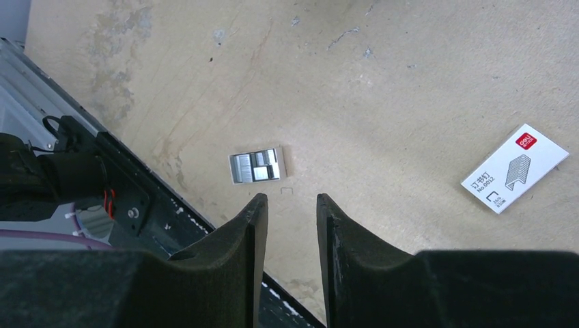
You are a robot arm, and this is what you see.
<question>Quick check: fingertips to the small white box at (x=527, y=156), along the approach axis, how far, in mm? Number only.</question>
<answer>41</answer>
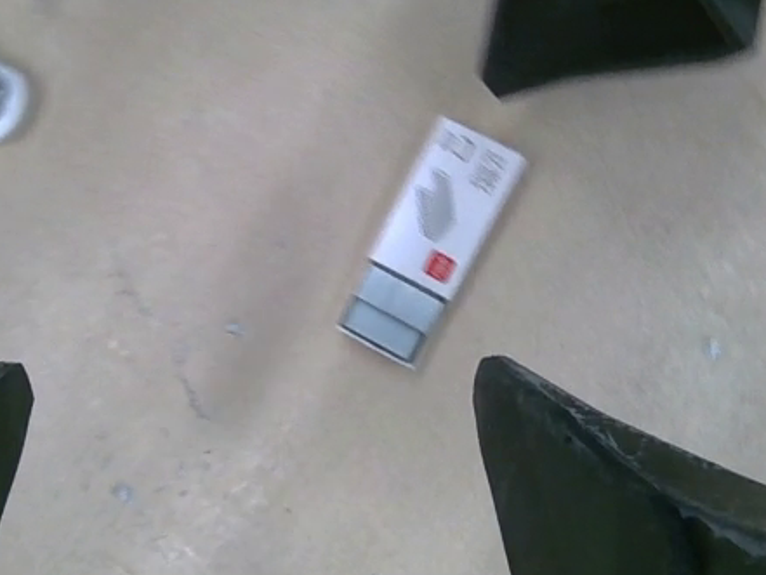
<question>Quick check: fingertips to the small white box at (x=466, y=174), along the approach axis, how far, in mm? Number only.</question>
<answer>103</answer>
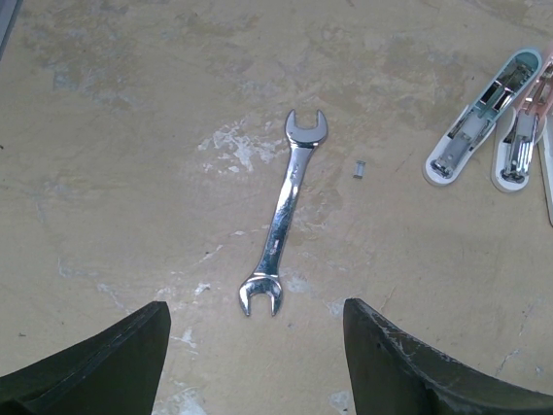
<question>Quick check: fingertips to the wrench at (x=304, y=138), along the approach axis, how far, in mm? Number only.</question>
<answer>207</answer>
